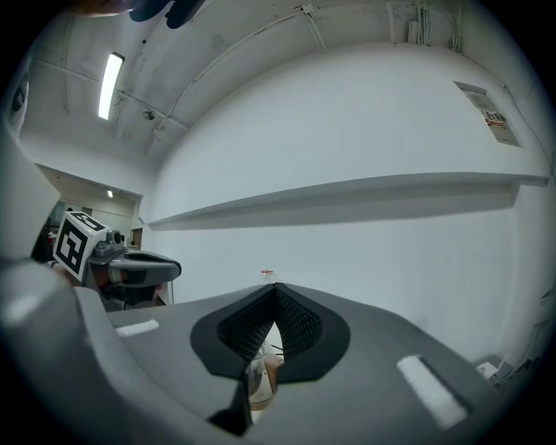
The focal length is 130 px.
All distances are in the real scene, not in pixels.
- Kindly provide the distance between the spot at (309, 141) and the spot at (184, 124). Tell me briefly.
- They're about 2.030 meters apart.
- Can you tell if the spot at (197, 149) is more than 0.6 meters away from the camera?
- Yes
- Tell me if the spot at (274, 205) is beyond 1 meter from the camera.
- No
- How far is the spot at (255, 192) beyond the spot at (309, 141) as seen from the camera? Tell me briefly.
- The gap is 0.098 meters.
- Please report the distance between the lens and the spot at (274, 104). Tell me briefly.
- Maybe 0.659 meters.
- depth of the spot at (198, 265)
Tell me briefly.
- The spot at (198, 265) sits about 1.019 meters away.
